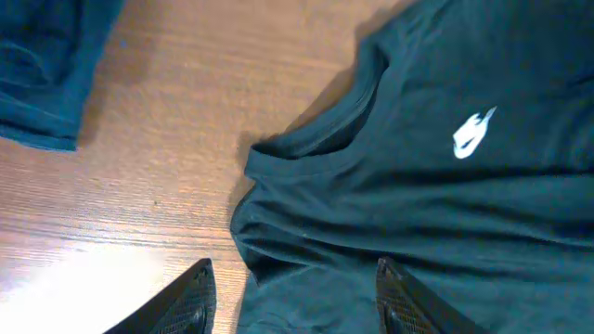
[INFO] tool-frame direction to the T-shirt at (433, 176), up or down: down
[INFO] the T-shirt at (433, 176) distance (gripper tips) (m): 0.228
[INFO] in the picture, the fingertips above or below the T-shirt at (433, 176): below
